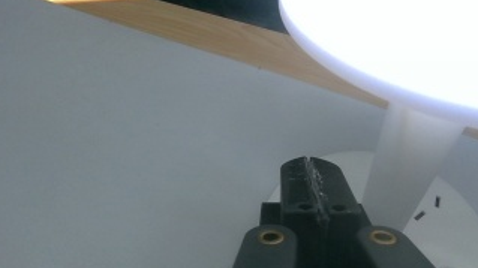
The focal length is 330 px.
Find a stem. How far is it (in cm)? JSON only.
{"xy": [406, 165], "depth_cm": 10.6}
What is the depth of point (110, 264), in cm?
18.6
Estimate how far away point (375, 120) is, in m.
0.257
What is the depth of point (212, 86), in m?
0.287
